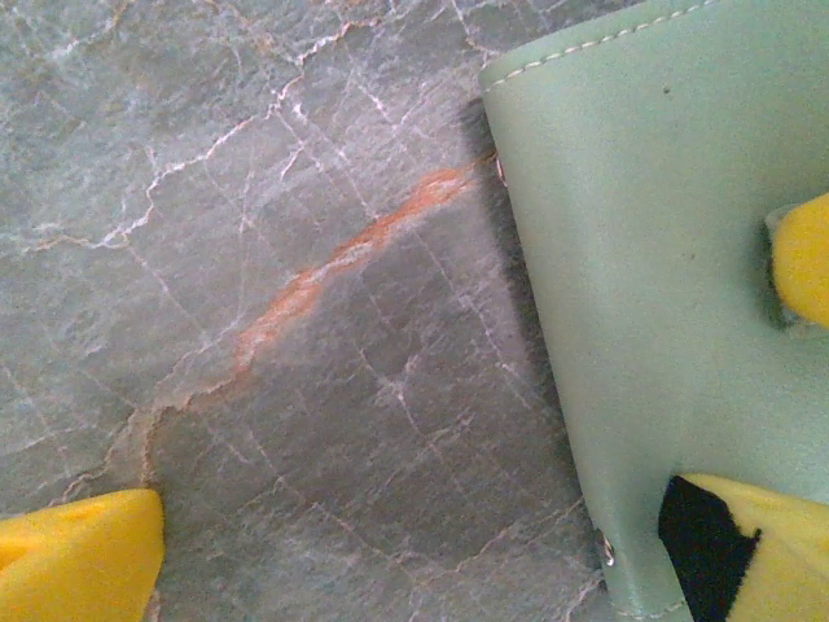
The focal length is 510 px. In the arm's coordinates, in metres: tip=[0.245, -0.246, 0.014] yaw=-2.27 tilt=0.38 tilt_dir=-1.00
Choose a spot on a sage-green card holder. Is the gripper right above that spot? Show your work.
Sage-green card holder: at (657, 123)
Spot straight below the gripper: (411, 488)
Gap right in the picture: about 0.036 m
Gap up in the picture: about 0.064 m
Picture right, in the arm's axes = (cos(yaw), sin(yaw)) = (cos(-2.27), sin(-2.27)) = (-0.644, -0.765)
Picture up, in the arm's axes = (-sin(yaw), cos(yaw)) = (0.765, -0.644)
Move = gap right * picture right + gap up * picture up = 0.036 * (-0.644, -0.765) + 0.064 * (0.765, -0.644) = (0.026, -0.069) m
New position = tip + move = (0.245, -0.246) + (0.026, -0.069) = (0.271, -0.315) m
Length of the move = sqrt(0.026^2 + (-0.069)^2) = 0.074 m
Lined up (within 0.02 m)? 0.074 >= 0.02, so no
